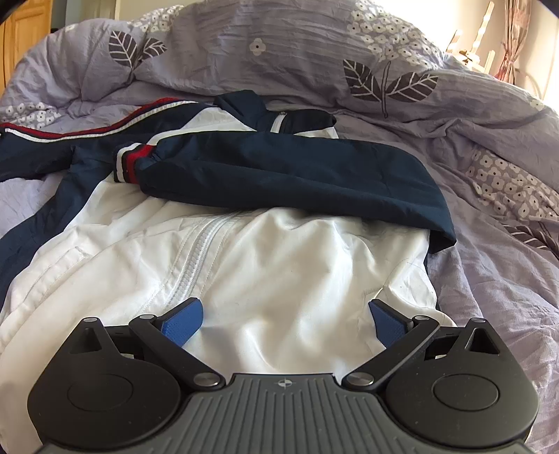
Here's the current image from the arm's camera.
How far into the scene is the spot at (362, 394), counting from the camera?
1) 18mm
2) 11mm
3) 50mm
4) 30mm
3
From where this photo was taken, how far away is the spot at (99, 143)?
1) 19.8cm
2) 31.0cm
2
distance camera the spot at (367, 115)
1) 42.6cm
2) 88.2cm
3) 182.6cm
1
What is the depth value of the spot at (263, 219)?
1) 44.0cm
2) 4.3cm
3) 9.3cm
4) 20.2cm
4
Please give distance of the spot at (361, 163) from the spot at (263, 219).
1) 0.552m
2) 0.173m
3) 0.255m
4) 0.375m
2
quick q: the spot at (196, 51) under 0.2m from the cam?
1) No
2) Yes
1
